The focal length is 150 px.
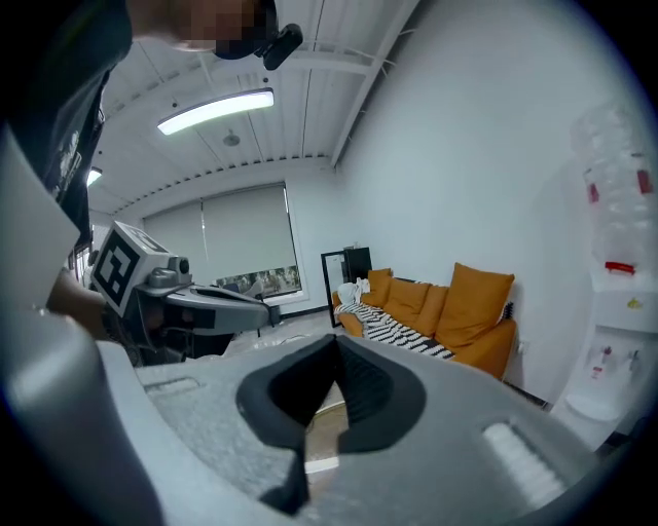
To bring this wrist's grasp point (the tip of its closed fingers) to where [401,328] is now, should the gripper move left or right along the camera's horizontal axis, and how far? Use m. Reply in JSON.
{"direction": "right", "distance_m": 0.556}

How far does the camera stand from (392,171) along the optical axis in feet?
4.730

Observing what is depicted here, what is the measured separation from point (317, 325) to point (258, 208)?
97.63 inches

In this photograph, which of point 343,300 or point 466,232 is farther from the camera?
point 343,300

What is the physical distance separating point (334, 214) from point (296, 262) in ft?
3.980

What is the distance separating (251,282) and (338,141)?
3.009 metres

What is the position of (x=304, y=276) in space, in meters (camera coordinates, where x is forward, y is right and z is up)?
(2.922, -0.526, -0.345)

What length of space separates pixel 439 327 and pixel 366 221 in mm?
1726

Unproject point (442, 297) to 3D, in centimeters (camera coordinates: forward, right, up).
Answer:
(93.7, 77.3, -27.1)

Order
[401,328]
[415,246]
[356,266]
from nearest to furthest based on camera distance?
1. [401,328]
2. [415,246]
3. [356,266]

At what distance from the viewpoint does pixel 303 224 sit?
2897 millimetres

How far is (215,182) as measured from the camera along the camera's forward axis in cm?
244.1

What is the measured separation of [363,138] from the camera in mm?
1804

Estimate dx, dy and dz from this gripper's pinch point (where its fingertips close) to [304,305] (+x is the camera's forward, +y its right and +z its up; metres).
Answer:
(2.821, -0.530, -0.862)

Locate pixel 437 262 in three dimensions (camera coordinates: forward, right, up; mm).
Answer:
(1122, 856, -29)

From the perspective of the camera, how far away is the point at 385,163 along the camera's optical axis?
5.006ft

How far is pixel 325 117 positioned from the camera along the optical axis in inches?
69.81

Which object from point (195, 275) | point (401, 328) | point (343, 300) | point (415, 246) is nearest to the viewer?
point (401, 328)

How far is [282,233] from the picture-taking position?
297.5 centimetres

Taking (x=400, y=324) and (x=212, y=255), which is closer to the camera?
(x=400, y=324)

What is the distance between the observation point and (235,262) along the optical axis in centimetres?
279.1

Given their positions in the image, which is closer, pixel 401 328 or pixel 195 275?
pixel 401 328

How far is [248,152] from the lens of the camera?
7.096 feet

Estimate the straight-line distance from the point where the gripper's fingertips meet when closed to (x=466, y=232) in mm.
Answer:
1171

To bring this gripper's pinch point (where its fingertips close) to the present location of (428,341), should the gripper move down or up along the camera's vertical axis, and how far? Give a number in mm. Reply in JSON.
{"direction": "down", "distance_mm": 500}

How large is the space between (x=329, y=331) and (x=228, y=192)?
3225mm

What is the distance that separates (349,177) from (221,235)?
8.875ft
